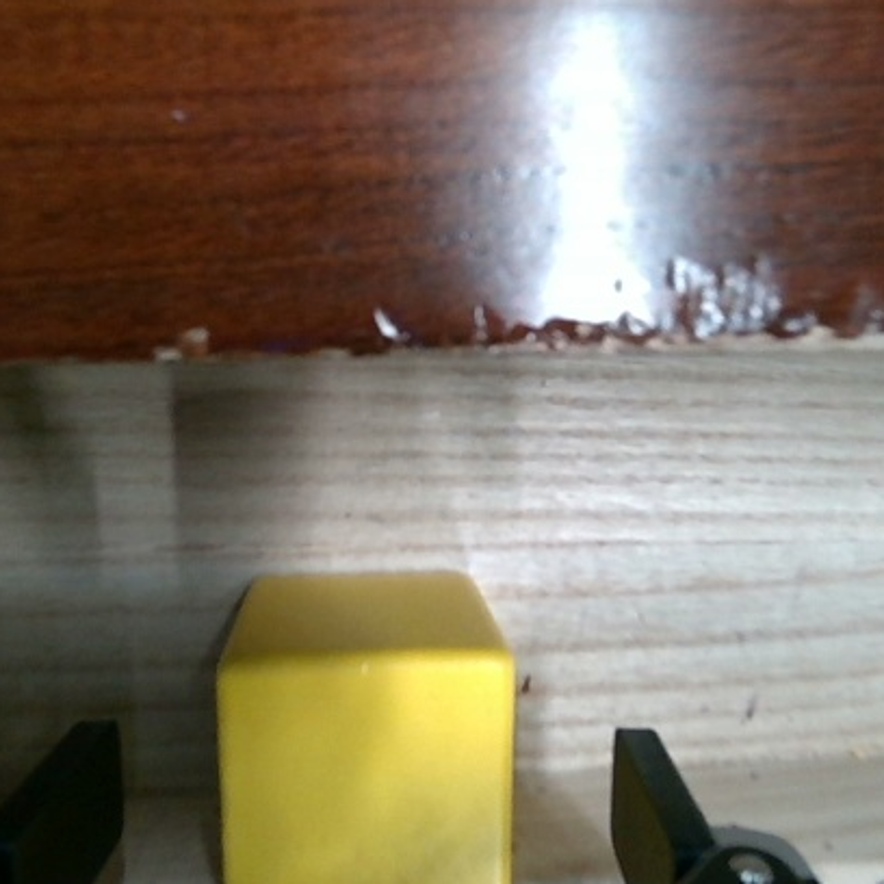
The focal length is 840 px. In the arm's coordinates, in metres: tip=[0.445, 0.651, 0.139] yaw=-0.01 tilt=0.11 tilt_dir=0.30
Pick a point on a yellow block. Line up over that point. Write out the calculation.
Yellow block: at (365, 687)
Where the gripper would land: (374, 748)
Offset right in the picture ≈ -0.002 m
Offset up in the picture ≈ 0.021 m
Picture right, in the arm's axes = (cos(yaw), sin(yaw)) = (cos(-0.01), sin(-0.01)) = (1.000, -0.010)
Picture up, in the arm's axes = (-sin(yaw), cos(yaw)) = (0.010, 1.000)
Move = offset right × picture right + offset up × picture up = -0.002 × (1.000, -0.010) + 0.021 × (0.010, 1.000) = (-0.002, 0.021) m
Goal = tip + move = (0.445, 0.651) + (-0.002, 0.021) = (0.443, 0.672) m
Length of the move = √((-0.002)² + 0.021²) = 0.021 m
Lined up to begin with (within 0.02 m)? 0.021 ≥ 0.02, so no
